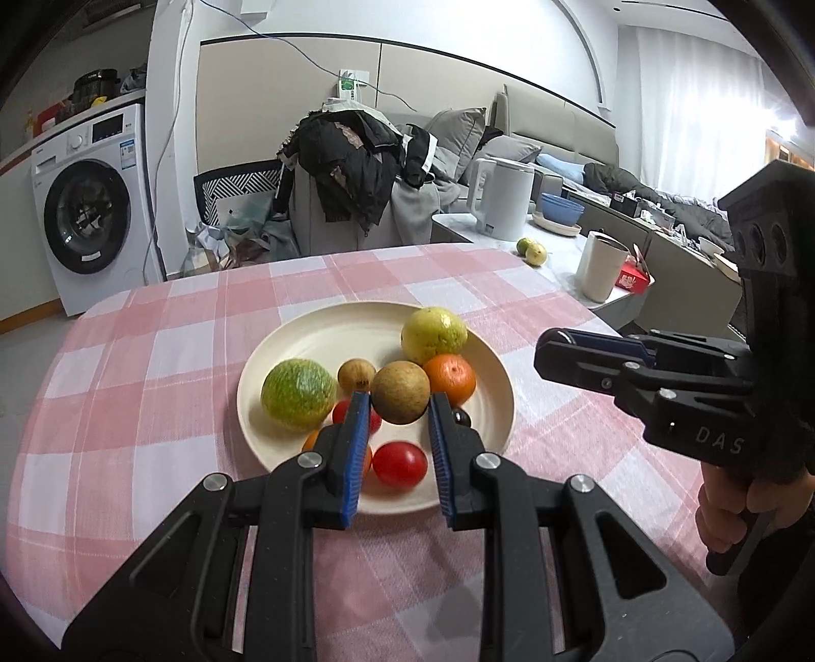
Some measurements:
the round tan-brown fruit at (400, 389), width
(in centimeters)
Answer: approx. 2.4 centimeters
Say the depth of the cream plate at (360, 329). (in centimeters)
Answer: approx. 34.2 centimeters
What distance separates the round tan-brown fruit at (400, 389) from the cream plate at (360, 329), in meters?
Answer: approx. 0.228 meters
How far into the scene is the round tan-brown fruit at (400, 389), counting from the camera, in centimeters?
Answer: approx. 11.9 centimeters
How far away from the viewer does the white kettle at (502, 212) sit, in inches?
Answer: approx. 36.6 inches
